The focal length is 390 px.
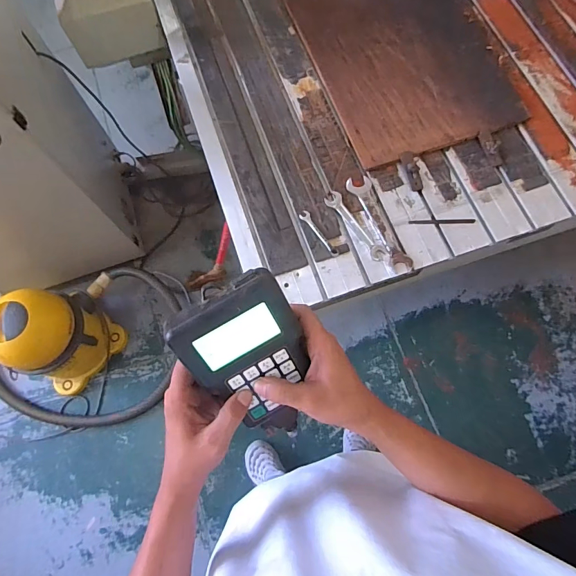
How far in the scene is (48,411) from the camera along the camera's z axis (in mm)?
1519

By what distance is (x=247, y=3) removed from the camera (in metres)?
1.126

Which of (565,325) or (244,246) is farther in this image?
(565,325)

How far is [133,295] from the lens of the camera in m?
1.614

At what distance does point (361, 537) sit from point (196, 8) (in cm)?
131.8

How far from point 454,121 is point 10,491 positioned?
1.908 meters

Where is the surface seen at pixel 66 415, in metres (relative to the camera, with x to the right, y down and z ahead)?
(-0.867, 0.498, 1.513)

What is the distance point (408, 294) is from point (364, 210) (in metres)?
0.783

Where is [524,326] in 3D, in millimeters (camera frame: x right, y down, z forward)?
(954, 155, 1558)

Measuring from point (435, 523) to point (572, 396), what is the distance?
1493 millimetres

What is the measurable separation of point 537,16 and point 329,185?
0.795m

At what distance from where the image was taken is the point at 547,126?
3.108ft

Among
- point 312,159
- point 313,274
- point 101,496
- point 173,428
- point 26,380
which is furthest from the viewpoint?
point 26,380

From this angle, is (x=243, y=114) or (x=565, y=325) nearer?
(x=243, y=114)

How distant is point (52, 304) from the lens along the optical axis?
1.273m

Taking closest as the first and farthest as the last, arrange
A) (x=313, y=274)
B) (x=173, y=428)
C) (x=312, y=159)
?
(x=173, y=428) < (x=313, y=274) < (x=312, y=159)

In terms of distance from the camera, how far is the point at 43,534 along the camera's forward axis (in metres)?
1.384

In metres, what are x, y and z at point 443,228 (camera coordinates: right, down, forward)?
(0.356, -0.137, 0.885)

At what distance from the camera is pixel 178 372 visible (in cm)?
36.5

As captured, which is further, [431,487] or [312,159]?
[312,159]

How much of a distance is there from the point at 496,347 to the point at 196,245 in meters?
1.312

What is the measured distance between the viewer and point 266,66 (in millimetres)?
1045

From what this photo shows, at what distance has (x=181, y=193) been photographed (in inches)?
69.59
